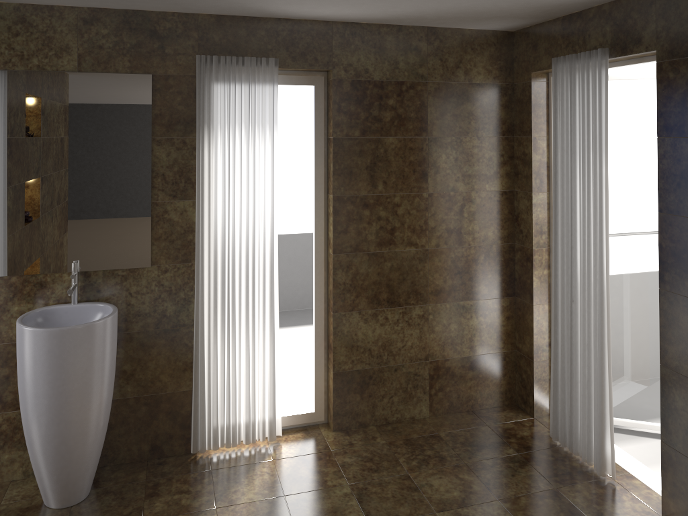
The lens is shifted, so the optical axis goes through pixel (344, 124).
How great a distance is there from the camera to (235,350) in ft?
10.9

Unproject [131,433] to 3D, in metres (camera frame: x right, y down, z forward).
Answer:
(-1.17, 1.70, 3.19)

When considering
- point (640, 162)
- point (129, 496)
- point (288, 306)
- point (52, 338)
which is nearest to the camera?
point (52, 338)

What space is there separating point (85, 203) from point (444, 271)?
2.19m

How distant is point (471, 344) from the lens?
379cm

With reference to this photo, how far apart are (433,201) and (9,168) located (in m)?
2.44

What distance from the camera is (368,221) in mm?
3607

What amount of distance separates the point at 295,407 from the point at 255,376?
0.69 metres

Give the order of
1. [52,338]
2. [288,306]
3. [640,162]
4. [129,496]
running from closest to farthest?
[52,338] → [129,496] → [640,162] → [288,306]

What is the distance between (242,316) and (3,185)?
148cm

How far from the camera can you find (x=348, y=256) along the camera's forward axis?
356cm

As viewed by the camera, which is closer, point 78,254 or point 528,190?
point 78,254

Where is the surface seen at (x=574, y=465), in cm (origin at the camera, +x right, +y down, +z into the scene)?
(125, 185, 316)

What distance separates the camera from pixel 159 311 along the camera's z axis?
325cm

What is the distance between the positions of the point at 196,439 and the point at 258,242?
44.4 inches

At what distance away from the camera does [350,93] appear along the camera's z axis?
359 cm

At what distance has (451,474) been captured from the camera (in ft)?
10.1

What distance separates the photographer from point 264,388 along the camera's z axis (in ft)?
11.0

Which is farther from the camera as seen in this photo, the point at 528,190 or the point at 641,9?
the point at 528,190

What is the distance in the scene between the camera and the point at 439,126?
376 centimetres

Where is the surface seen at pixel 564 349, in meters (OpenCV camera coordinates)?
(1.26, 1.29, 3.32)

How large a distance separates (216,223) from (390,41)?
1536 mm

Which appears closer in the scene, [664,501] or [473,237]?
[664,501]
